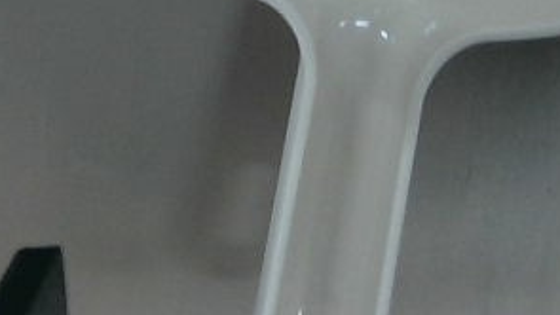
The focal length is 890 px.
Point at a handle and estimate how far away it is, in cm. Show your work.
Position in the image: (369, 63)
Edges: (269, 242), (394, 261)
Size in pixels = √((394 − 269)² + (261 − 242)²) = 126 px
Physical size ≈ 3.0 cm
Depth = focal length × physical size ÷ size in pixels = 890 × 3.0 ÷ 126 = 21.2 cm
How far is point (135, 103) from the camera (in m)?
0.28
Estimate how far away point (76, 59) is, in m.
0.28
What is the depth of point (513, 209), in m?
0.30
